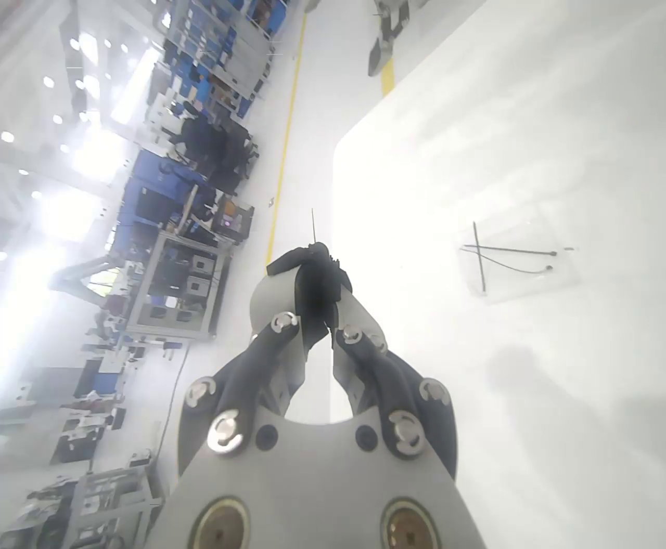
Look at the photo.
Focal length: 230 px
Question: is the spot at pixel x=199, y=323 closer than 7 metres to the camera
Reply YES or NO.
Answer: YES

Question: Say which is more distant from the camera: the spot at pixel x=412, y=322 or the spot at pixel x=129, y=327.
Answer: the spot at pixel x=129, y=327

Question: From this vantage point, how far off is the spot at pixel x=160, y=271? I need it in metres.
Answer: around 3.2 metres

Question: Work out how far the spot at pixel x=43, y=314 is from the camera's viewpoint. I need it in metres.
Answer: around 5.9 metres

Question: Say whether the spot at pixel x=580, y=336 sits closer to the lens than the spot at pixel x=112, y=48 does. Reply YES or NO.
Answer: YES

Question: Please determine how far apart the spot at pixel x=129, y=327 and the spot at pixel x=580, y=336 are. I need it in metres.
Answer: around 3.3 metres

